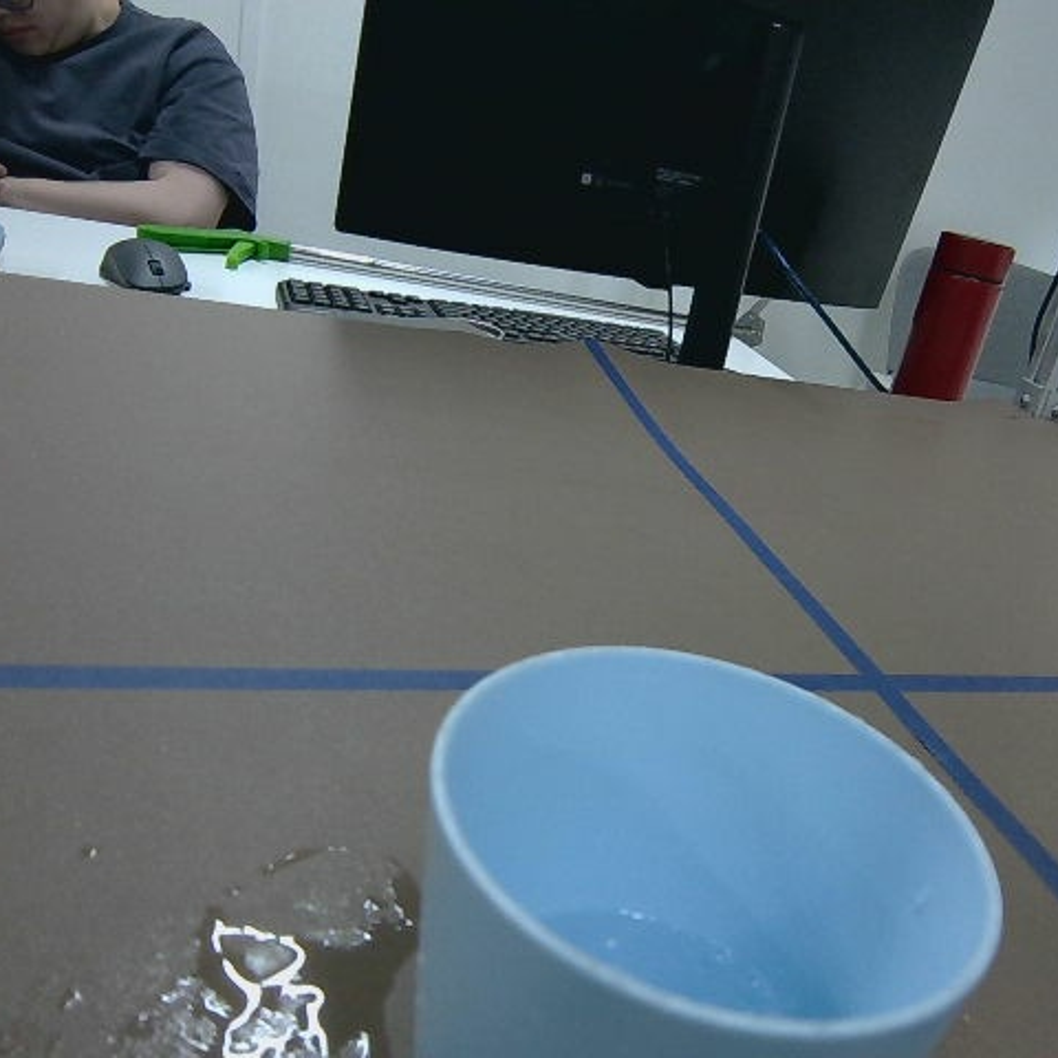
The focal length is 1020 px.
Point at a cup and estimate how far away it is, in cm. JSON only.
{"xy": [686, 860], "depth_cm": 20.9}
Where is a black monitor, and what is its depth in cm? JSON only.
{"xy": [594, 137], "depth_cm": 77.0}
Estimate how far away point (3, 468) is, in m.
0.363
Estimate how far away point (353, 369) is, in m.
0.552
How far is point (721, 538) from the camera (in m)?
0.450
